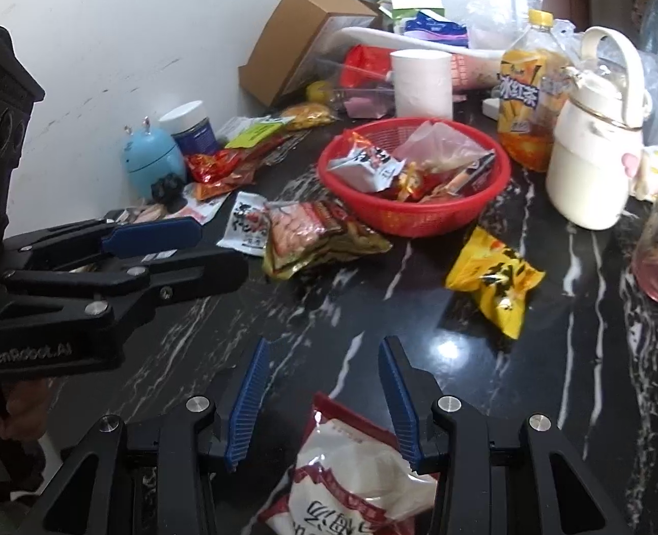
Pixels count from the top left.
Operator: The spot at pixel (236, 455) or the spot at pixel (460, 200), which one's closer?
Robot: Of the spot at pixel (236, 455) and the spot at pixel (460, 200), the one nearer the lens is the spot at pixel (236, 455).
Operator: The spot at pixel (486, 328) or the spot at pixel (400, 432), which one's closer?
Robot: Of the spot at pixel (486, 328) and the spot at pixel (400, 432), the one nearer the lens is the spot at pixel (400, 432).
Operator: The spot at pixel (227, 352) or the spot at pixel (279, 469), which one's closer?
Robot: Of the spot at pixel (227, 352) and the spot at pixel (279, 469), the one nearer the lens is the spot at pixel (279, 469).
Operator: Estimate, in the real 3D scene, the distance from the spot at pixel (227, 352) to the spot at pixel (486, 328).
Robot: The direct distance between the spot at pixel (227, 352) and the spot at pixel (486, 328) works out to 193 mm.
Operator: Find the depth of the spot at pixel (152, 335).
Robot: Looking through the camera, the spot at pixel (152, 335) is about 247 mm away.
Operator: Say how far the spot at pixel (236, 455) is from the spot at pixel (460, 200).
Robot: The 3D distance between the spot at pixel (236, 455) and the spot at pixel (460, 200) comes to 209 mm.
